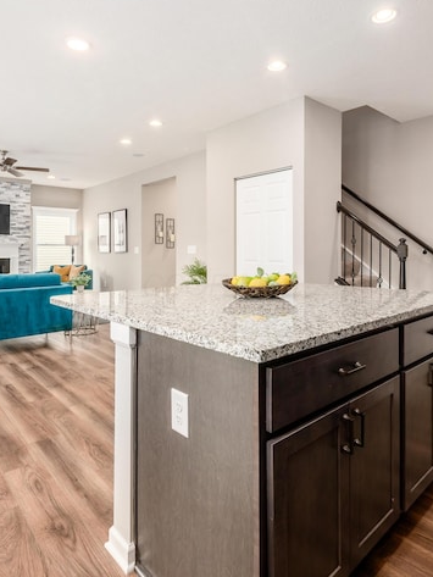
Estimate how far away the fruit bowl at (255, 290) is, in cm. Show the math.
Edge pixels: (222, 282), (296, 285)
Physical size ≈ 33.0 cm
Apparent size = √((296 − 222)² + (285 − 282)²) = 74 px
Focal length ≈ 400 px
Distance = focal length × physical size / apparent size = 400 × 33.0 / 74 = 178.4 cm
